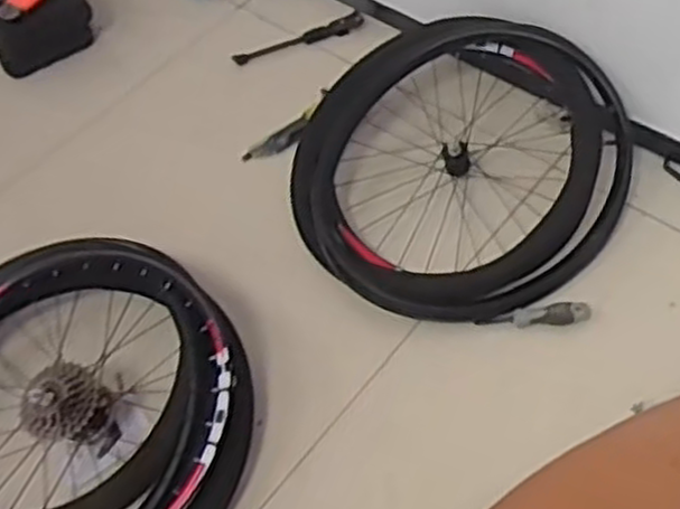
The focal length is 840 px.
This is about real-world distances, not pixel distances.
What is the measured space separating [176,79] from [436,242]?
0.74 meters

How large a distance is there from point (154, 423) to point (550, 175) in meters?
0.74

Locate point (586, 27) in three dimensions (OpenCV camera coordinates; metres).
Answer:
(0.417, -0.385, 1.346)

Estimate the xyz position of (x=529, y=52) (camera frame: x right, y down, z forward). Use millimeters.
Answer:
(337, -361, 1432)

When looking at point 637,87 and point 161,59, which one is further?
point 161,59

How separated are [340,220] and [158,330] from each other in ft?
1.08

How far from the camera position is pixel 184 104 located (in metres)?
1.79

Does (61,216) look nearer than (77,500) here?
No

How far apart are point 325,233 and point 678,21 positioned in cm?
66.3

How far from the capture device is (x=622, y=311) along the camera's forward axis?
1.27 m

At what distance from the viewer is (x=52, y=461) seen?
4.086 ft

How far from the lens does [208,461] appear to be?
118.5cm

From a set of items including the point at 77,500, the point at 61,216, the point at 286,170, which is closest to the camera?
the point at 77,500

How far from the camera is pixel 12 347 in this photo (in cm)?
140.8

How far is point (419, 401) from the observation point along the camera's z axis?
1283 millimetres

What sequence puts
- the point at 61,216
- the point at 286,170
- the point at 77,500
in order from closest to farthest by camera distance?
the point at 77,500 → the point at 286,170 → the point at 61,216

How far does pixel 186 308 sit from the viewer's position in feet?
4.27

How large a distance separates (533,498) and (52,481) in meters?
1.09

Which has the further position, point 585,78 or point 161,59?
point 161,59

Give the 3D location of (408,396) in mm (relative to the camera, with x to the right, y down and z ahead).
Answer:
(108, 210, 1286)

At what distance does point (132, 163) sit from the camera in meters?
1.78

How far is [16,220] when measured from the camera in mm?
1692

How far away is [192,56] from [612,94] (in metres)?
0.90
